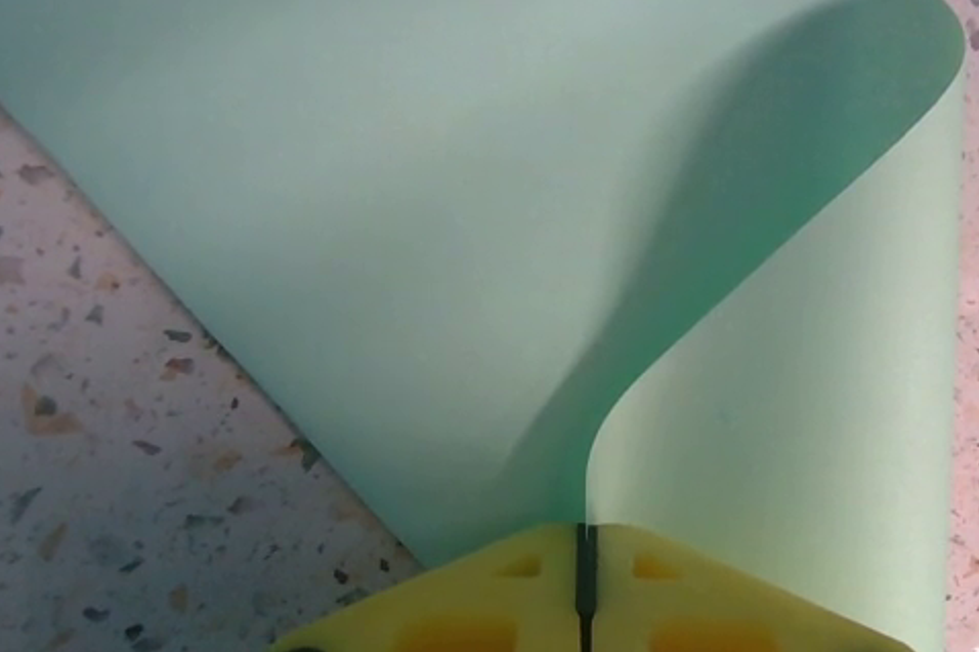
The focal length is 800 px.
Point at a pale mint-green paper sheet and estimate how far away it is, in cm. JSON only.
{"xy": [506, 105], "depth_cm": 9.5}
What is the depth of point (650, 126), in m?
0.100
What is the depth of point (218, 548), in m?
0.085
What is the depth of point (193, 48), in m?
0.085
